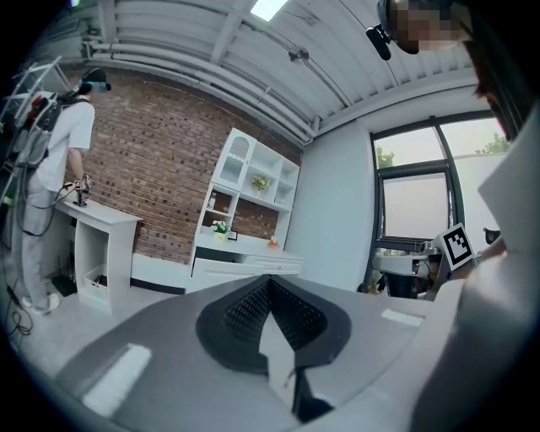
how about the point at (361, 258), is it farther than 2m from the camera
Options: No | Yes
No
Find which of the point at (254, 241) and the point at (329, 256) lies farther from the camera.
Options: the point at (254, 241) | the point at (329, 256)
the point at (254, 241)
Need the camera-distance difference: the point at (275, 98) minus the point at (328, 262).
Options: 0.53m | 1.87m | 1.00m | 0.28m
0.28m
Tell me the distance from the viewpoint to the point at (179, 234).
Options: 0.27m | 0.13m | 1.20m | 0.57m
1.20m
